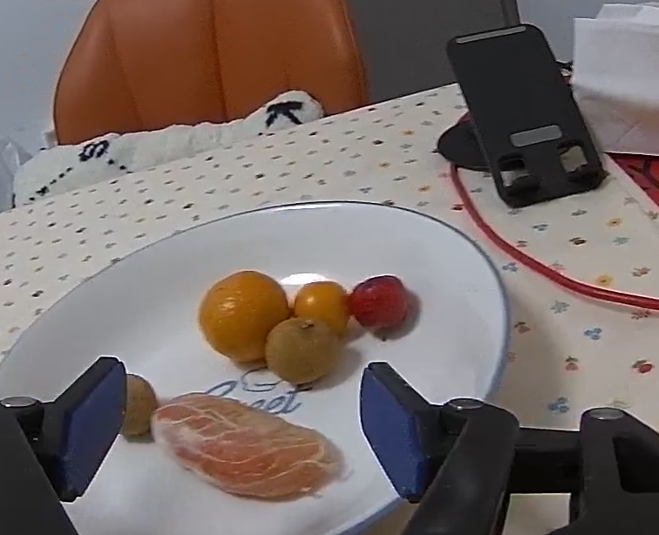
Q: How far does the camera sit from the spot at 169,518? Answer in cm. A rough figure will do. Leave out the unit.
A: 21
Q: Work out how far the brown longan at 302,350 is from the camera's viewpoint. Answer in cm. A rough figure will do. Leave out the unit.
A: 24
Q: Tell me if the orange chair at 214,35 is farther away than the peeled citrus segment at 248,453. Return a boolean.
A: True
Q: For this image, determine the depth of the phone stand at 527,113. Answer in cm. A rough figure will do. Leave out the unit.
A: 35
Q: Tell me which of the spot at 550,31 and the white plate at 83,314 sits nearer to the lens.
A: white plate at 83,314
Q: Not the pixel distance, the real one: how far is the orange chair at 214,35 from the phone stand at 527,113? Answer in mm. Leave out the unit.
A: 582
